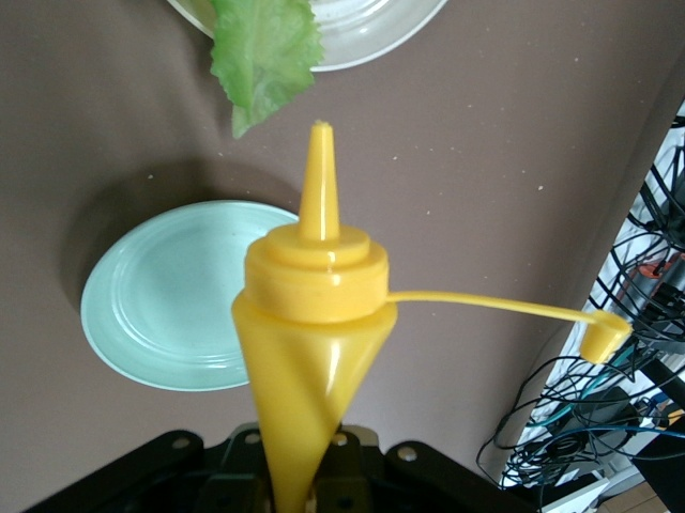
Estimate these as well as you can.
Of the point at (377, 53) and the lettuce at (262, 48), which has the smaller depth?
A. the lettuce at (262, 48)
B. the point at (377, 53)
A

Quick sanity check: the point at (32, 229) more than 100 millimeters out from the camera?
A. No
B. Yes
B

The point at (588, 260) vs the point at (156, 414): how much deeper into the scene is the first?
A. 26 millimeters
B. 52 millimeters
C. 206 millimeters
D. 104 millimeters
D

